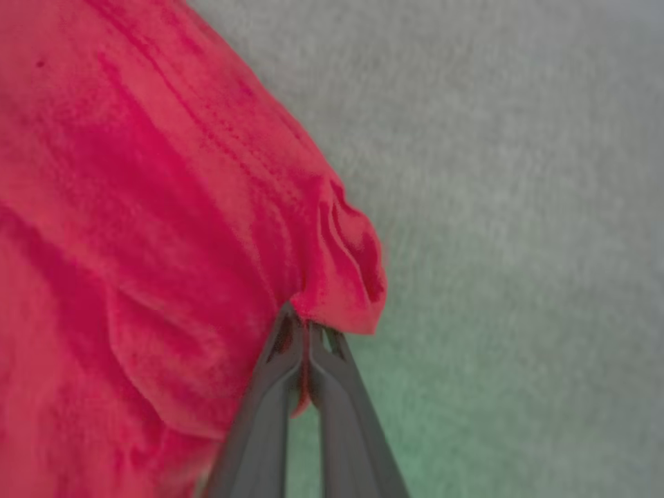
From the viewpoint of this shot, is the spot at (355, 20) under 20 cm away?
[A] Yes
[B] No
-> A
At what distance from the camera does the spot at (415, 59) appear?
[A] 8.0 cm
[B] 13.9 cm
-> B
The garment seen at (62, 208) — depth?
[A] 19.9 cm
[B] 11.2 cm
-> B
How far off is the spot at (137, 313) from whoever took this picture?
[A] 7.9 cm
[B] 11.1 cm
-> B
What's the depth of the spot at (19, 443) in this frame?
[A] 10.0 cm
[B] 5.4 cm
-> A
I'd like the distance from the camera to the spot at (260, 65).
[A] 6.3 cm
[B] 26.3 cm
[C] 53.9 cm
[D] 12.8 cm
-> D
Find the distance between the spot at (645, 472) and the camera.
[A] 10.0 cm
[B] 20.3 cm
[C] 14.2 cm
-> C
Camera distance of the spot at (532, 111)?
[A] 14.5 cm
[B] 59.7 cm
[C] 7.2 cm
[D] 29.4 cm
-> A
